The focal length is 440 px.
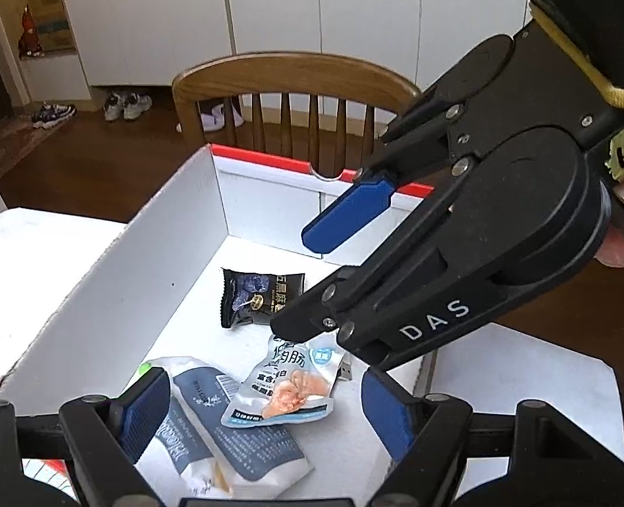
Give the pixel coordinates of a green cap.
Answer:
(144, 367)

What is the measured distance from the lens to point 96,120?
7.560 feet

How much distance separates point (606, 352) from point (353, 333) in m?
1.478

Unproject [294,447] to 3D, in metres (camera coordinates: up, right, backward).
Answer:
(-0.124, -0.009, -0.265)

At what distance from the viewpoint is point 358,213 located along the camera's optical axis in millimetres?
211

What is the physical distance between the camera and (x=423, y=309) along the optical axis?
4.39 inches

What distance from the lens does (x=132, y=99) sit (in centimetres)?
227.2

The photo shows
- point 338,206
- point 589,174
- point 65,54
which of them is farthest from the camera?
point 65,54

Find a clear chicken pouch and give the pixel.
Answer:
(291, 386)

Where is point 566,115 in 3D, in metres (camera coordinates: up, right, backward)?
(0.037, 0.069, -0.101)

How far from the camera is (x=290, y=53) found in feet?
2.395

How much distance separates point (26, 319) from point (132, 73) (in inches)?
83.84

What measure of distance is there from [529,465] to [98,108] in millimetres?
2817

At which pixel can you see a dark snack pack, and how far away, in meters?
(262, 291), 0.355 meters

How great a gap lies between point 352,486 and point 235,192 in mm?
270

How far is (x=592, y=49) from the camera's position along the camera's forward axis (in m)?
0.090

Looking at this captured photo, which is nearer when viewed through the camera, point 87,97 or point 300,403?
point 300,403

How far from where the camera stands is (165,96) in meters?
2.319

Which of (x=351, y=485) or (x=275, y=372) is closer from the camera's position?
(x=351, y=485)

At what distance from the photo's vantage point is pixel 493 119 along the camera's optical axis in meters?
0.129
